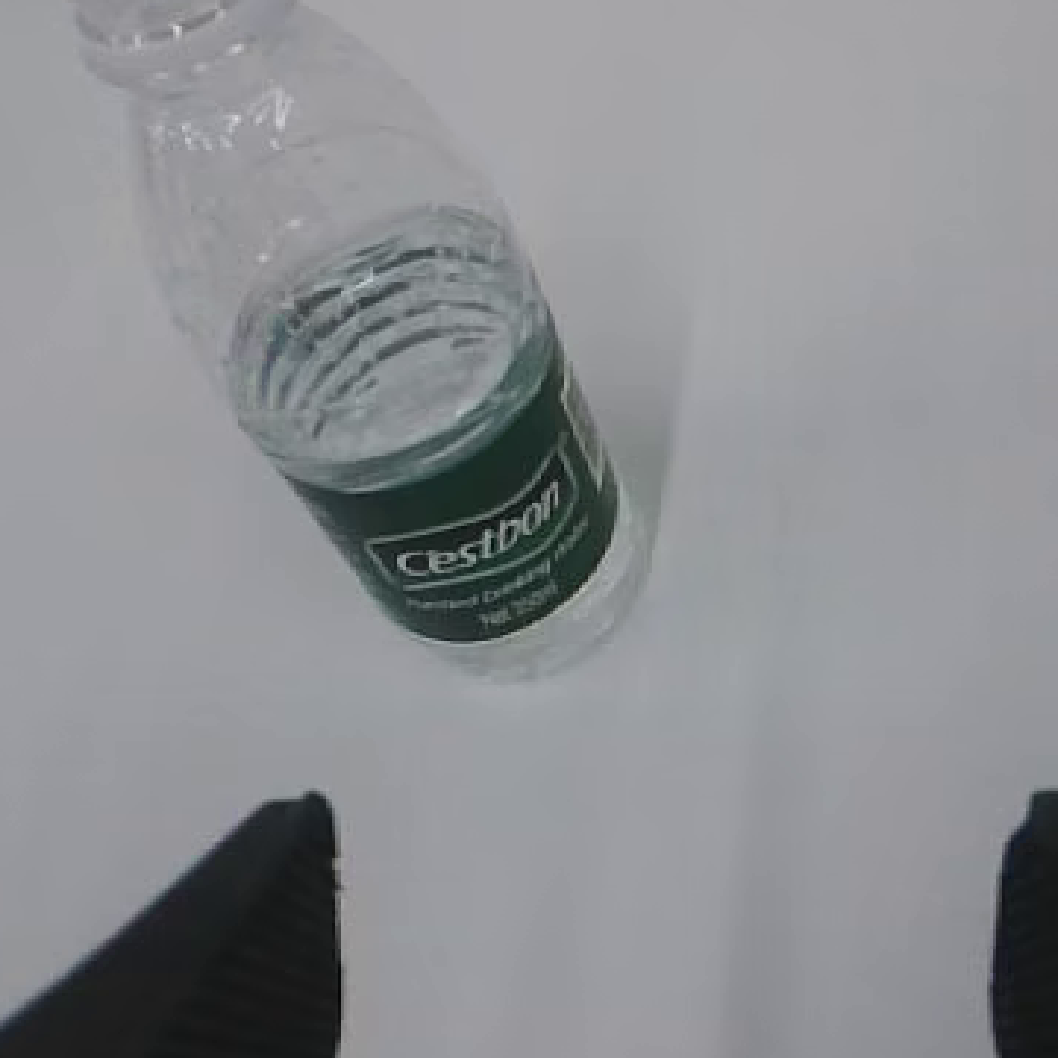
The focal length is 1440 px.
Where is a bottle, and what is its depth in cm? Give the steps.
Position in the image: (345, 271)
Opposite edges: (197, 350), (478, 173)
Span in pixels = √((478 − 197)² + (350 − 173)²) = 332 px
Real span ≈ 5.6 cm
Depth = focal length × real span / span in pixels = 1440 × 5.6 / 332 = 24.3 cm
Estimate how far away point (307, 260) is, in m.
0.229
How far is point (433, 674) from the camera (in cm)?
32.7
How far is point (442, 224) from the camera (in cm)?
24.0
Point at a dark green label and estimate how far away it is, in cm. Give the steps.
Position in the image: (474, 551)
Opposite edges: (363, 576), (602, 457)
Span in pixels = √((602 − 363)² + (576 − 457)²) = 267 px
Real span ≈ 5.3 cm
Depth = focal length × real span / span in pixels = 1440 × 5.3 / 267 = 28.6 cm
